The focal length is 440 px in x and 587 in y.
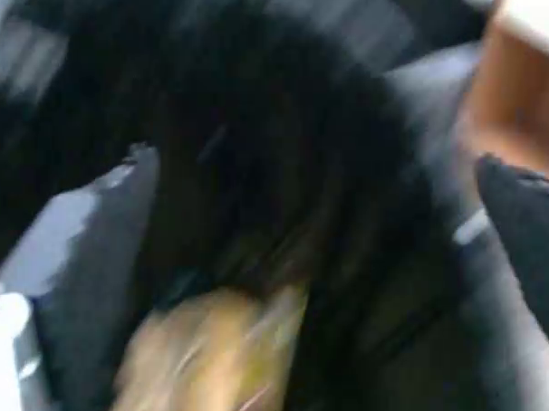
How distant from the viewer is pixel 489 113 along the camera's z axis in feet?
3.160

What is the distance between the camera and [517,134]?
0.951m

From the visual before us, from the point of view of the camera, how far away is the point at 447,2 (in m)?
0.814

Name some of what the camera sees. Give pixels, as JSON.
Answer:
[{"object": "gold-brown wrapper", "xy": [212, 380]}]

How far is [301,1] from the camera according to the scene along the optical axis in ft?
0.715
